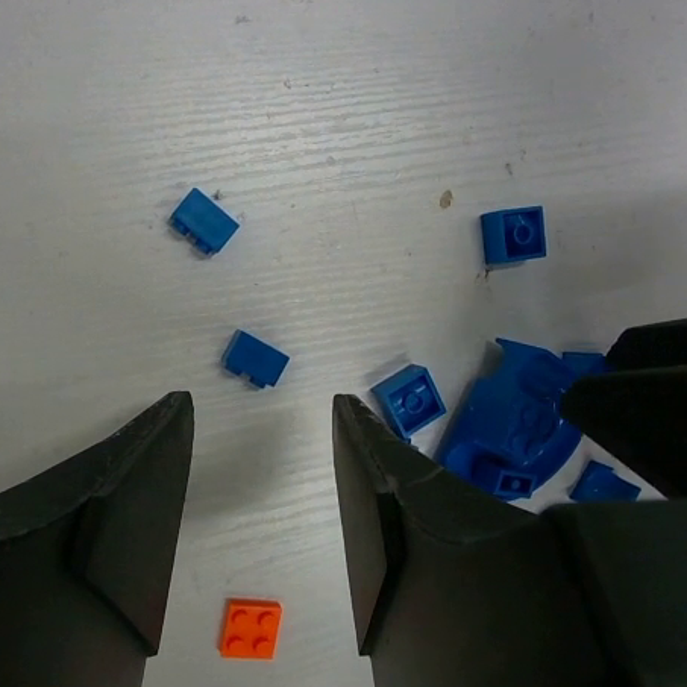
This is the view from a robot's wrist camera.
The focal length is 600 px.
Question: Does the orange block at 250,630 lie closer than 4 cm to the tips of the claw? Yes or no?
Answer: no

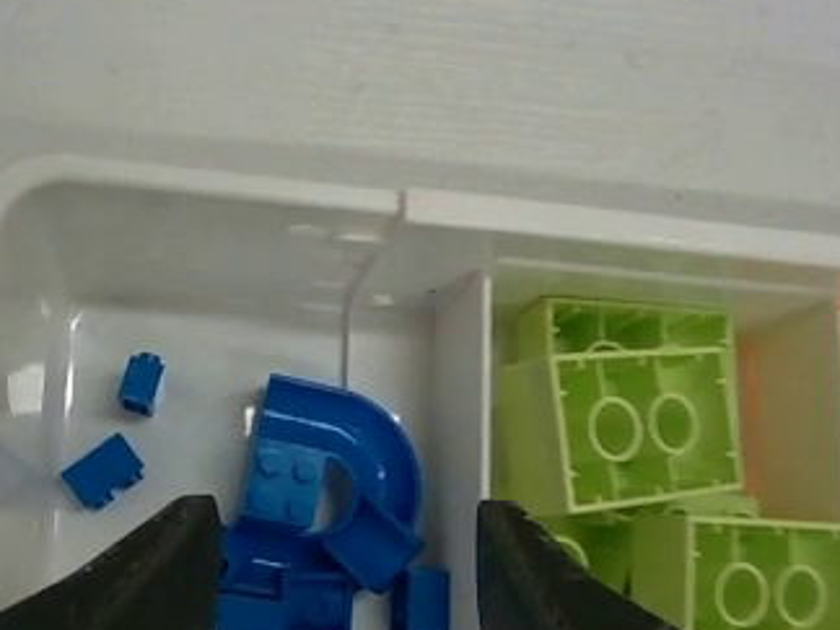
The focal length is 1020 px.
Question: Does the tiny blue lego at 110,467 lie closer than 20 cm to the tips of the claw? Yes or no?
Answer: yes

